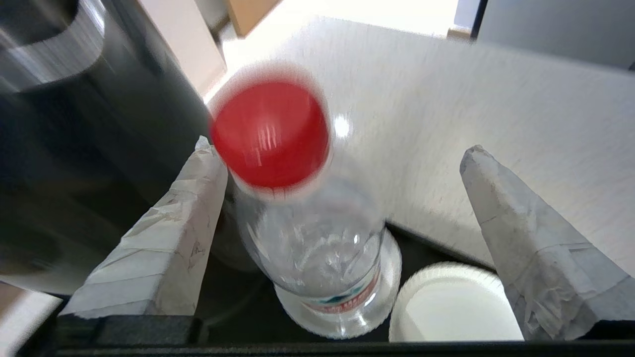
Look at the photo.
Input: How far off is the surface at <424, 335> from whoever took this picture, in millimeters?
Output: The range from the camera to the surface at <424, 335> is 247mm.
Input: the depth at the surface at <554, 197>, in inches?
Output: Looking through the camera, the surface at <554, 197> is about 11.5in away.
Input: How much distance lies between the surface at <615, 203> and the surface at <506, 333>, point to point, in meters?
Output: The distance of the surface at <615, 203> from the surface at <506, 333> is about 0.160m.
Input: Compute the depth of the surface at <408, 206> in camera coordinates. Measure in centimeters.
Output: The estimated depth of the surface at <408, 206> from the camera is 31.4cm.
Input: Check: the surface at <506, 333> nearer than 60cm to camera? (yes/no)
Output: yes
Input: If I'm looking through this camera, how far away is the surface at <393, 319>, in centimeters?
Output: In camera coordinates, the surface at <393, 319> has a depth of 25.8cm.
